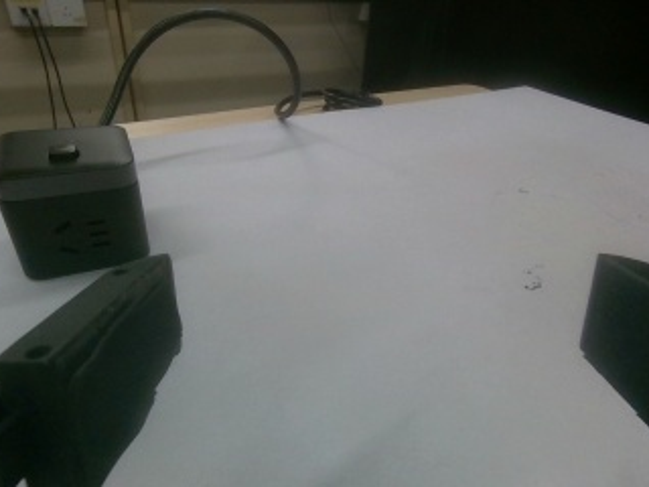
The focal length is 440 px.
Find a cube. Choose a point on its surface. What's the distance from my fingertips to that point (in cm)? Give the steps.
Where the fingertips would meet: at (372, 273), depth ~ 11.4 cm
Cube: at (69, 199), depth ~ 20.5 cm
Ahead = object depth - fingertip depth = 20.5 - 11.4 = 9.1 cm
Right of the fingertips ~ -13.4 cm
Down from the fingertips ~ -2.8 cm
Straight-line distance = sqrt(ahead**2 + right**2 + down**2) = sqrt(9.1**2 + (-13.4)**2 + (-2.8)**2) = 16.4 cm
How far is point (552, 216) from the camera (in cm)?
32.7
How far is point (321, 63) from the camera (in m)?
1.68
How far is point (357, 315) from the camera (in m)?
0.22
